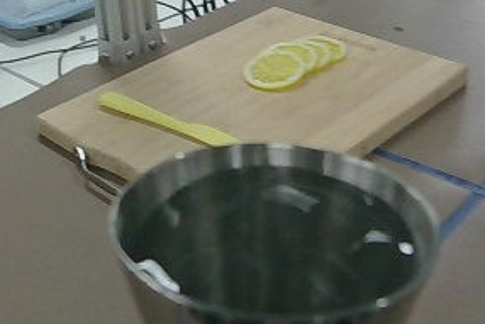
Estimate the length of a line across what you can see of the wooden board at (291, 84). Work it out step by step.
Real size ≈ 38.6 cm
Opposite edges: (49, 109), (466, 66)
Size in the image = √((466 - 49)² + (109 - 66)²) = 419 px
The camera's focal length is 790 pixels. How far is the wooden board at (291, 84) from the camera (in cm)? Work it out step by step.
Distance from the camera = focal length · real size / size in the image = 790 · 38.6 / 419 = 72.8 cm
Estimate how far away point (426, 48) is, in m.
0.82
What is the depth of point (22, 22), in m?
1.12
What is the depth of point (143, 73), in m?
0.76
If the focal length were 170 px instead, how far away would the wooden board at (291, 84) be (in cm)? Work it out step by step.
Distance from the camera = focal length · real size / size in the image = 170 · 38.6 / 419 = 15.7 cm
